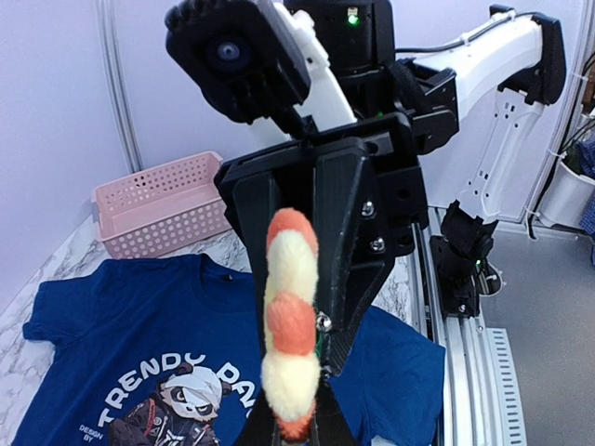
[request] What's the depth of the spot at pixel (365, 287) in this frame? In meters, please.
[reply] Approx. 0.129 m.
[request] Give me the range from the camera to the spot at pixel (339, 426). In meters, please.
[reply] Approx. 0.064 m.
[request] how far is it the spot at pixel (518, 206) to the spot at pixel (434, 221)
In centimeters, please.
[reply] Approx. 23.6 cm.
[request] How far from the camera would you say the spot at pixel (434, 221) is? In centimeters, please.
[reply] Approx. 66.0 cm.
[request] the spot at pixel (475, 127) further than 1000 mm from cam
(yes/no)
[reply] No.
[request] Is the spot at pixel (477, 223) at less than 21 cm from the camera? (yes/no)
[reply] No.
